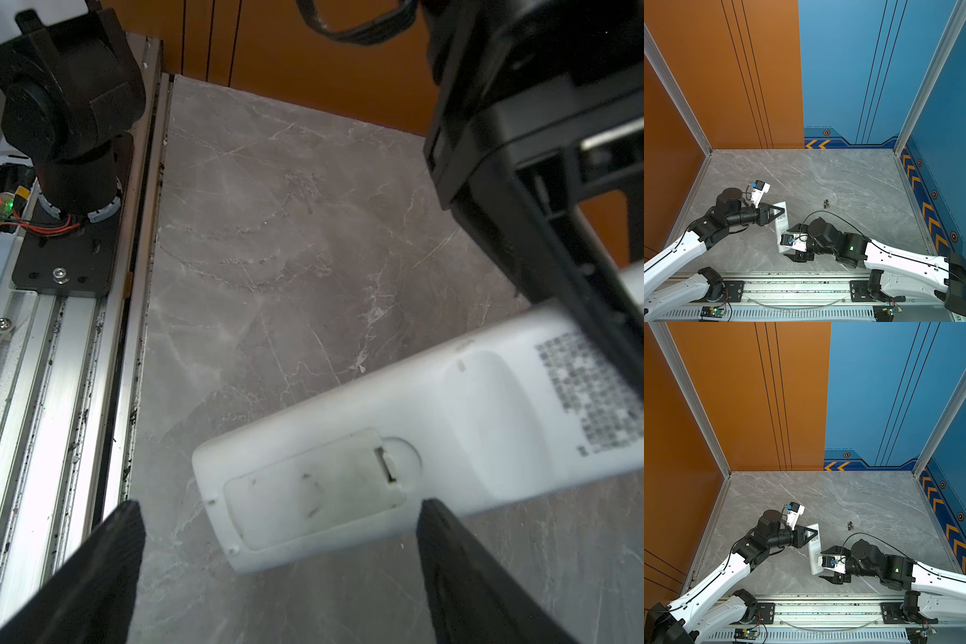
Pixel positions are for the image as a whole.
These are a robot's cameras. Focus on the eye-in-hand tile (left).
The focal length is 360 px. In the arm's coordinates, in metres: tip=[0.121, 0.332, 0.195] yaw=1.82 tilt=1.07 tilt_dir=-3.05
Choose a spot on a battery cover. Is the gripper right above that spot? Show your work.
Battery cover: at (319, 490)
Going straight down, the gripper lands at: (250, 529)
Offset right in the picture ≈ 0.018 m
Offset up in the picture ≈ 0.010 m
Picture right, in the arm's axes = (cos(yaw), sin(yaw)) = (cos(1.82), sin(1.82)) = (-0.247, 0.969)
Picture up, in the arm's axes = (-sin(yaw), cos(yaw)) = (-0.969, -0.247)
Move = offset right × picture right + offset up × picture up = 0.018 × (-0.247, 0.969) + 0.010 × (-0.969, -0.247) = (-0.014, 0.015) m
New position = tip + move = (0.121, 0.332) + (-0.014, 0.015) = (0.107, 0.347) m
Length of the move = √((-0.014)² + 0.015²) = 0.021 m
Lined up (within 0.02 m)? 0.021 ≥ 0.02, so no
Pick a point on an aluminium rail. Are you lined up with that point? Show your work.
Aluminium rail: at (63, 363)
Going straight down, the gripper lands at: (250, 529)
Offset right in the picture ≈ -0.119 m
Offset up in the picture ≈ 0.111 m
Picture right, in the arm's axes = (cos(yaw), sin(yaw)) = (cos(1.82), sin(1.82)) = (-0.247, 0.969)
Picture up, in the arm's axes = (-sin(yaw), cos(yaw)) = (-0.969, -0.247)
Move = offset right × picture right + offset up × picture up = -0.119 × (-0.247, 0.969) + 0.111 × (-0.969, -0.247) = (-0.078, -0.143) m
New position = tip + move = (0.121, 0.332) + (-0.078, -0.143) = (0.043, 0.189) m
Length of the move = √((-0.078)² + (-0.143)²) = 0.163 m
Lined up (within 0.02 m)? 0.163 ≥ 0.02, so no
